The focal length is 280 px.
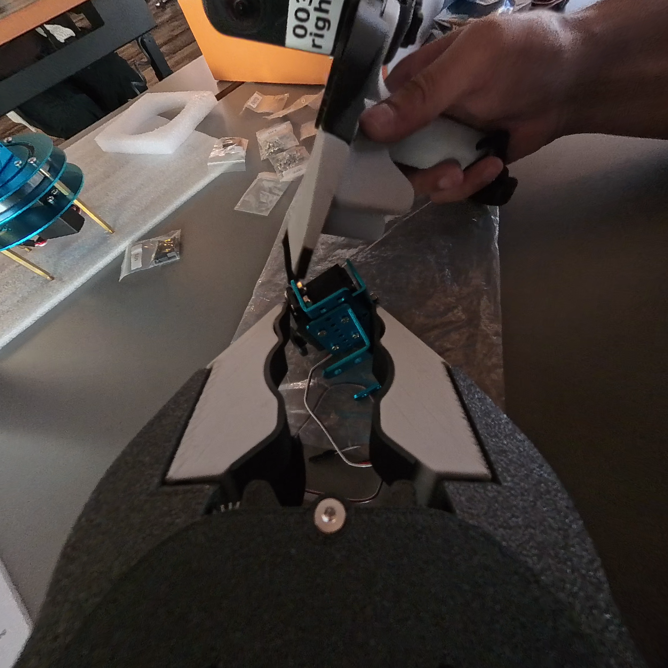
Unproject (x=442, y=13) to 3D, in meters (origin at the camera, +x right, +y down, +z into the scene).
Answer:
(0.133, -0.395, 0.345)

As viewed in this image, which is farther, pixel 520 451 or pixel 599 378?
pixel 599 378

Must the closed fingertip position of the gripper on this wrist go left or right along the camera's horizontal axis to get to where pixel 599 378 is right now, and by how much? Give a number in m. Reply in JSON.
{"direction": "right", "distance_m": 0.144}

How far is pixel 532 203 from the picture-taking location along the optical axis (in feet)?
0.702

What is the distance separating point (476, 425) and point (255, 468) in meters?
0.057

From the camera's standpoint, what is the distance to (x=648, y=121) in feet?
0.576

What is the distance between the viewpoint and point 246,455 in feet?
0.216

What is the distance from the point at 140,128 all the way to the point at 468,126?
43.8 centimetres

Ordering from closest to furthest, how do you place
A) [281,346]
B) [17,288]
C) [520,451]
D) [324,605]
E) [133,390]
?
[324,605] < [520,451] < [281,346] < [133,390] < [17,288]

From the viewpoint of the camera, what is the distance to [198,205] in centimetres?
29.1

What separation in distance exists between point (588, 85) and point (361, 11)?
0.140 metres

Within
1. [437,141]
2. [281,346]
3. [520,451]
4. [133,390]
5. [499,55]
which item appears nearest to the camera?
[520,451]

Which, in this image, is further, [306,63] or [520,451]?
[306,63]

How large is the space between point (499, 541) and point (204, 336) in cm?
21.1

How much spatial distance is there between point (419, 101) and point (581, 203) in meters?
0.157

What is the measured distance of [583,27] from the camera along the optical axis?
14.8 cm

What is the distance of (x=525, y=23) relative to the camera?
136 millimetres

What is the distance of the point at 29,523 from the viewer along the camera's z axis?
173 millimetres

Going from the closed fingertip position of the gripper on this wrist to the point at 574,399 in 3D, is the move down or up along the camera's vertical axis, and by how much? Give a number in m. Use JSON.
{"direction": "down", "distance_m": 0.050}

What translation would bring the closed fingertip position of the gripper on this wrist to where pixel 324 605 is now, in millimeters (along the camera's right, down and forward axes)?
(-1, 54, -111)

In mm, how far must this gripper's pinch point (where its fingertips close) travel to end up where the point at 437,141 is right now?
119

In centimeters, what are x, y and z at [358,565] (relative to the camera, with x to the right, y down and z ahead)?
(0.4, 3.7, 4.5)

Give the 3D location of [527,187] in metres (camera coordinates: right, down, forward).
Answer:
(0.153, -0.116, 0.222)

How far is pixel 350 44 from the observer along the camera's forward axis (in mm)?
119

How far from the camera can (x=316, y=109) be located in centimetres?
33.0

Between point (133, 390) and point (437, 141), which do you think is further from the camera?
point (133, 390)
